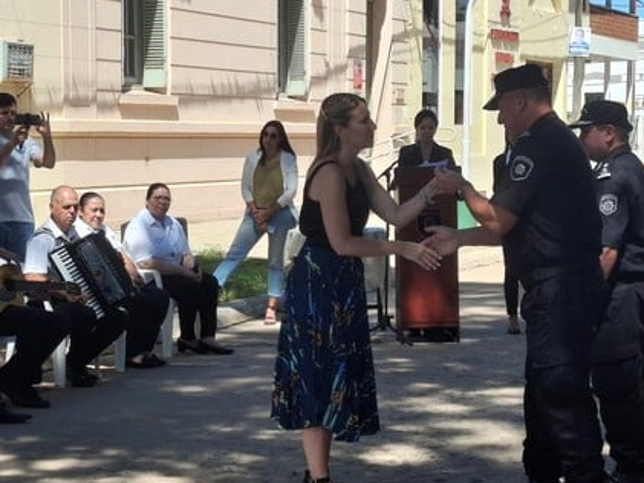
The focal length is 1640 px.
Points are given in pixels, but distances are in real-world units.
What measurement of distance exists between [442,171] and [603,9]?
3820 centimetres

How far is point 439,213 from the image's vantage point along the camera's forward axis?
12.4 m

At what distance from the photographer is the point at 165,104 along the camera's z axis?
20.5 metres

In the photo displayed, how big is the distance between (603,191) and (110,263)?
4.30m

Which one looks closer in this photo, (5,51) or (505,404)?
(505,404)

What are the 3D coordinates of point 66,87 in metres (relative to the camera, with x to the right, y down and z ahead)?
(-2.85, -1.72, 18.37)

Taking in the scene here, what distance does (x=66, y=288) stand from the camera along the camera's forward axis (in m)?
10.2

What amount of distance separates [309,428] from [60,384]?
3.98 m

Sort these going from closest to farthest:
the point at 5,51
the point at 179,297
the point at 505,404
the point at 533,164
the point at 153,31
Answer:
1. the point at 533,164
2. the point at 505,404
3. the point at 179,297
4. the point at 5,51
5. the point at 153,31

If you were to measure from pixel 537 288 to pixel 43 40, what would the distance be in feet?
40.5

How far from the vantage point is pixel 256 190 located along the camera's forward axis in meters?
14.0

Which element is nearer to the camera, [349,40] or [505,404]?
[505,404]

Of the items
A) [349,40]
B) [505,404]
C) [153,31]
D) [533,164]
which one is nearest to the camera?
[533,164]

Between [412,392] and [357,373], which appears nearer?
[357,373]

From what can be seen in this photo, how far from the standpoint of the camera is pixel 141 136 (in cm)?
1998

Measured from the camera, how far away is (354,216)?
6.71 metres

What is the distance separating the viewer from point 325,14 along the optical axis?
24.7 meters

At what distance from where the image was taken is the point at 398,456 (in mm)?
8015

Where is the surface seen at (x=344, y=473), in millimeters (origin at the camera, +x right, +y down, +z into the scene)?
(107, 1081, 7646)

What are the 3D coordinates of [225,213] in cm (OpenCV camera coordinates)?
(-130, -38, 2219)

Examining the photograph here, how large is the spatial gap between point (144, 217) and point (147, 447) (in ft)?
12.0

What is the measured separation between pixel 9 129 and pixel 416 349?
3.33 meters

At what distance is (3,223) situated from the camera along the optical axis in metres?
11.3
